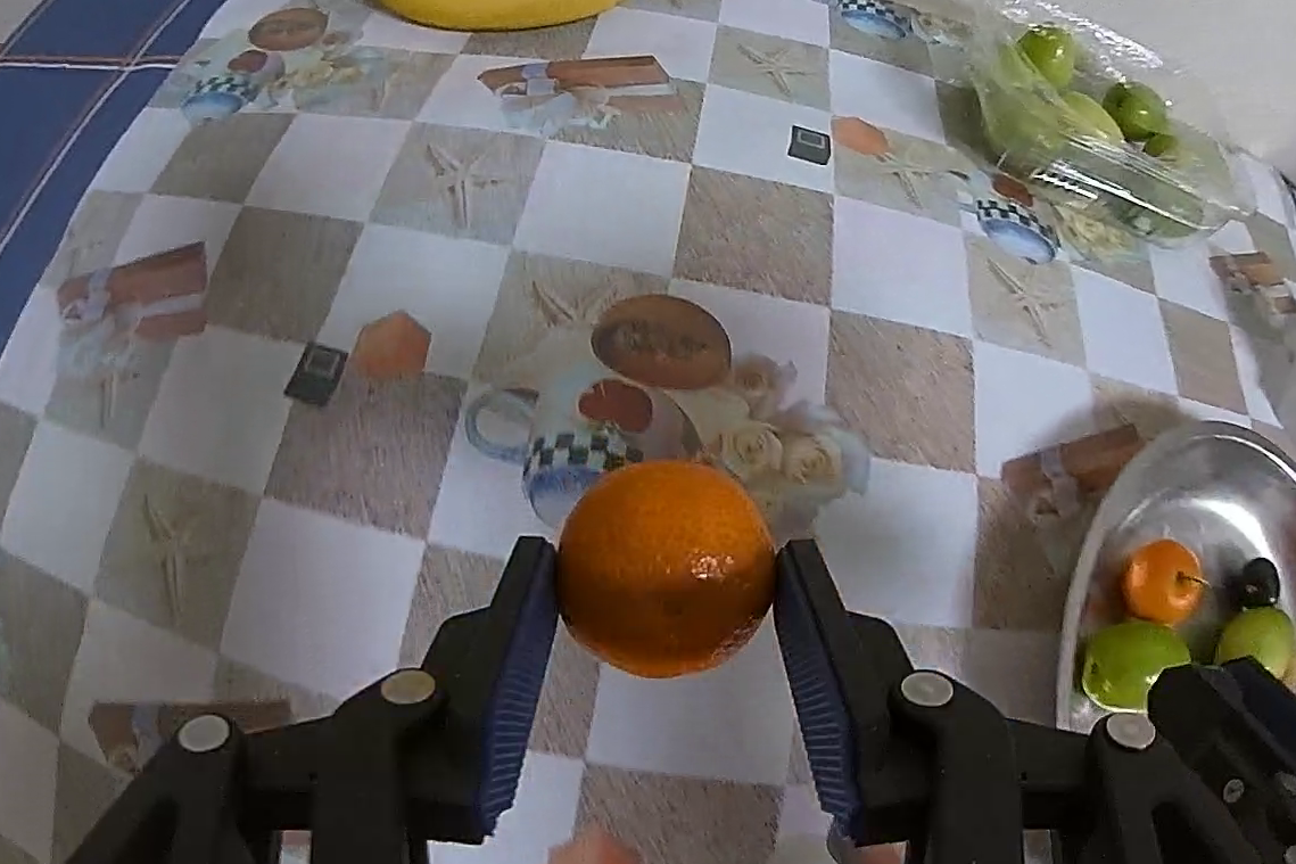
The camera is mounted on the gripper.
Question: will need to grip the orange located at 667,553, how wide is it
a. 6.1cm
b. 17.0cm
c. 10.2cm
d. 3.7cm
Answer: d

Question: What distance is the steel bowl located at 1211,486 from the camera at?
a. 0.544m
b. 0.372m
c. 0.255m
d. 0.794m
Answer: c

